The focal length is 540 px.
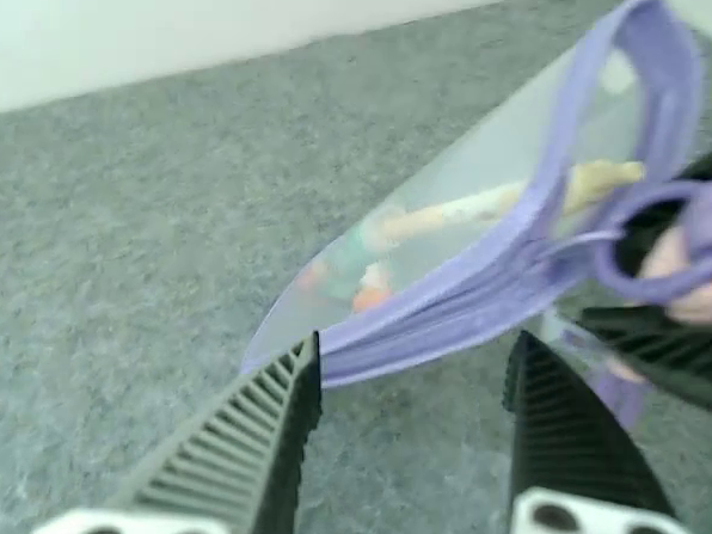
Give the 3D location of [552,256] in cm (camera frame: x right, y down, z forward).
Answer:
(4.7, -0.3, 12.8)

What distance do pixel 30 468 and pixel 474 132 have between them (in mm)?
368

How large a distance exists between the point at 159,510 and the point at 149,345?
0.767 ft

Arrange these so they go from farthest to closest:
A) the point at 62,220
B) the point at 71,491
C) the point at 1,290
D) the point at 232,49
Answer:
the point at 232,49, the point at 62,220, the point at 1,290, the point at 71,491

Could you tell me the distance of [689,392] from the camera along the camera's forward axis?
89 mm

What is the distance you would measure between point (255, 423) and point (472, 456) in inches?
8.02

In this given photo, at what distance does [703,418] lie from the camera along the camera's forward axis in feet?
0.979

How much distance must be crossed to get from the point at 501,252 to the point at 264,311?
0.212 meters

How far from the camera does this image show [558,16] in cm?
58.1

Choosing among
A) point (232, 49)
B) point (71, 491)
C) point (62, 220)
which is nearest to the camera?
point (71, 491)

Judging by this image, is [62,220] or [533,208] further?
[62,220]

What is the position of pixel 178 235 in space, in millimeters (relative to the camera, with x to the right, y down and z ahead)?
(-113, -20, 345)

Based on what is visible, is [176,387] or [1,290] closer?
[176,387]

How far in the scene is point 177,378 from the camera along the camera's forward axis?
28.6cm

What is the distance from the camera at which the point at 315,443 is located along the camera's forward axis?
27.1cm

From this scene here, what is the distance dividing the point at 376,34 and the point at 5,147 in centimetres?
33.3

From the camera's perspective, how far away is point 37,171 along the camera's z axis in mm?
370

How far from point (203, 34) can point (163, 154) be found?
124 millimetres

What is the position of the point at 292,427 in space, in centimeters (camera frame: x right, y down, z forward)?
(-1.2, 3.0, 10.2)

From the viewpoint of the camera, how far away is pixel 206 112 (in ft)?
1.394

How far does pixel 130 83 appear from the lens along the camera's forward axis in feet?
1.442

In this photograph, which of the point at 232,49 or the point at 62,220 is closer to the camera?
the point at 62,220

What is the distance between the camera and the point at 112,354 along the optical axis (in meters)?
0.292
